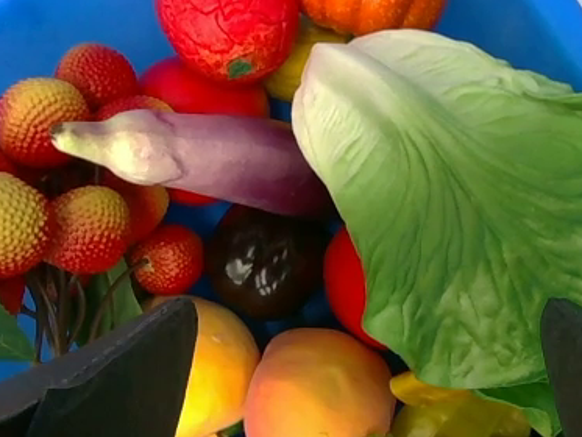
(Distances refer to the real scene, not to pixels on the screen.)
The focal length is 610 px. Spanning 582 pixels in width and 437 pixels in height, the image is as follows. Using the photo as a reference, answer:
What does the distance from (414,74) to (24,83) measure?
0.157 m

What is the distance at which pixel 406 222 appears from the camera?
0.656 ft

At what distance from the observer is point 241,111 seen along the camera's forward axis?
1.015ft

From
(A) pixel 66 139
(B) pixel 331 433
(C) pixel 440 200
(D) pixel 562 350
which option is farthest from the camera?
(B) pixel 331 433

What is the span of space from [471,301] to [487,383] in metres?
0.025

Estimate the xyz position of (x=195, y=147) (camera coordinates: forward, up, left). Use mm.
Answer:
(256, 29, 38)

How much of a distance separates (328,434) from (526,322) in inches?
4.95

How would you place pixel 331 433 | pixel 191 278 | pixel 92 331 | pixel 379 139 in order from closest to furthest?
pixel 379 139
pixel 331 433
pixel 92 331
pixel 191 278

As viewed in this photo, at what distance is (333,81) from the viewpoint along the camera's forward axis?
236 millimetres

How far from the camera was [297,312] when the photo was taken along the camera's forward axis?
0.334 meters

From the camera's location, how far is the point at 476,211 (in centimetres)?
18.7

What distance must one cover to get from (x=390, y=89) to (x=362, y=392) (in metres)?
0.143

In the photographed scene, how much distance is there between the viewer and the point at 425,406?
293 millimetres

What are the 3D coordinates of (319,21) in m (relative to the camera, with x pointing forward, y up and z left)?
(0.292, 0.093, -0.014)

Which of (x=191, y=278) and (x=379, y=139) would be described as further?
(x=191, y=278)

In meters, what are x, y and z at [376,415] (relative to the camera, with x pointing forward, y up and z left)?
(0.279, -0.092, -0.040)

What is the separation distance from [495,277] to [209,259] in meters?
0.180

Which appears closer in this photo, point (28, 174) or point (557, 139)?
point (557, 139)

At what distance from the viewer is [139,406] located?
119 mm

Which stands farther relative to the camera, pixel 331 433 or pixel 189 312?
pixel 331 433

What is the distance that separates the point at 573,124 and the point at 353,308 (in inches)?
5.46

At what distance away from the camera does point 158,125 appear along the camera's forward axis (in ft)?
0.825

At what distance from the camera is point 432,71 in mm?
225
